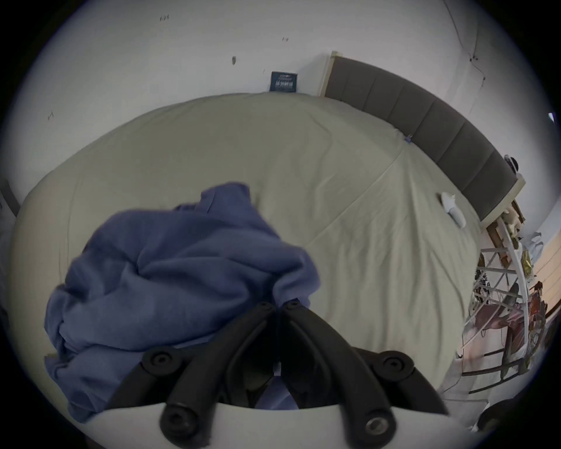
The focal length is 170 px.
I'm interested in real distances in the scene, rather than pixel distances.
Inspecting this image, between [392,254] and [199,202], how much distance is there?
10.92 inches

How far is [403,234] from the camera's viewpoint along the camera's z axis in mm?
234

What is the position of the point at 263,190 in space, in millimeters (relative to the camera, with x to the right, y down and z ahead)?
(-25, -50, 232)

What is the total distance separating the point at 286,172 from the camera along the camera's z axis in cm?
26.4

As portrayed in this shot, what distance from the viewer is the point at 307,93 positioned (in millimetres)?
841

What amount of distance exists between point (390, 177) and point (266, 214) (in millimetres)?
318

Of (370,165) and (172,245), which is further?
(370,165)

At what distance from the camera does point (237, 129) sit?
0.337 metres

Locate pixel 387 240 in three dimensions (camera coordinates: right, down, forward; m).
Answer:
(0.165, 0.023, 0.221)

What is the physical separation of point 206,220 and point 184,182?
106 mm

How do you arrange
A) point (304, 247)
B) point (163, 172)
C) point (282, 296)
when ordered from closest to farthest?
1. point (282, 296)
2. point (304, 247)
3. point (163, 172)

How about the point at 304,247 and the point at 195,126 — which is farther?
the point at 195,126

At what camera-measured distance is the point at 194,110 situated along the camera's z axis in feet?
1.348

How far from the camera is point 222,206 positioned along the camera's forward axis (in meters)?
0.181

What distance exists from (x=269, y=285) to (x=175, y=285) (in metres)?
0.085

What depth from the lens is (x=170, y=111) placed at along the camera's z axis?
0.412 metres

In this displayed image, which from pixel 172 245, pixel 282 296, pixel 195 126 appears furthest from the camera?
pixel 195 126

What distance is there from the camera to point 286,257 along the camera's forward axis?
0.131 meters

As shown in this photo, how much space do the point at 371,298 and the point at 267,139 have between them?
33.9 centimetres

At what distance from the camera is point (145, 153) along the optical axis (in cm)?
25.2

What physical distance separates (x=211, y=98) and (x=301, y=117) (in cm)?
41.4

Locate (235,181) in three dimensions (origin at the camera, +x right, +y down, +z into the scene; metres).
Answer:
(-0.067, -0.064, 0.233)
